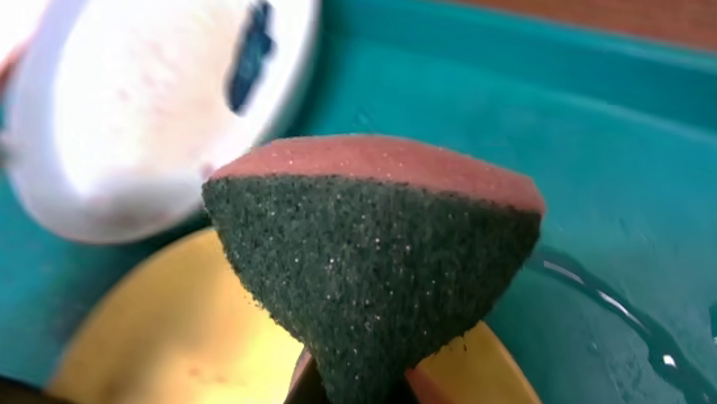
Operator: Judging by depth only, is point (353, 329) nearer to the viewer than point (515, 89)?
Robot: Yes
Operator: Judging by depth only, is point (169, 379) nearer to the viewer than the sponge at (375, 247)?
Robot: No
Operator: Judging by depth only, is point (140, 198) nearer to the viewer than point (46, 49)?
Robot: Yes
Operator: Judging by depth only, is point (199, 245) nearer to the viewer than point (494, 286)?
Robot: No
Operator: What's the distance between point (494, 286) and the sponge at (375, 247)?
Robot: 2.1 cm
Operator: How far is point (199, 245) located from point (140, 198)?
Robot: 5.7 cm
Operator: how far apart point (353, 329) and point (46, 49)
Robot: 26.8 cm
